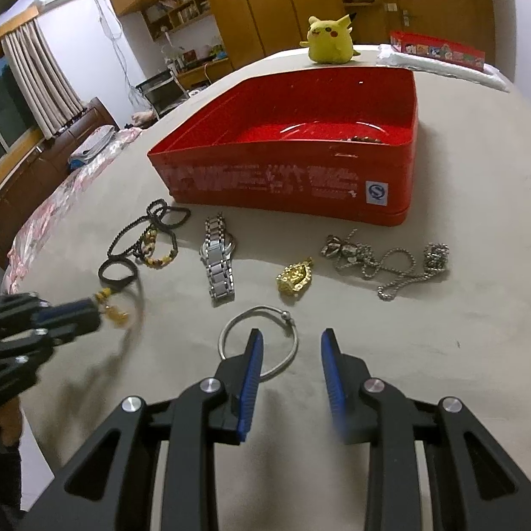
(1) From the viewpoint of someone facing the lens, which side is the gold charm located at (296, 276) on when compared to the silver watch, left or right?
Solution: left
(2) To start with the rightmost of the two items in the image, which should the arm pick up, the gold charm or the silver watch?
Solution: the gold charm
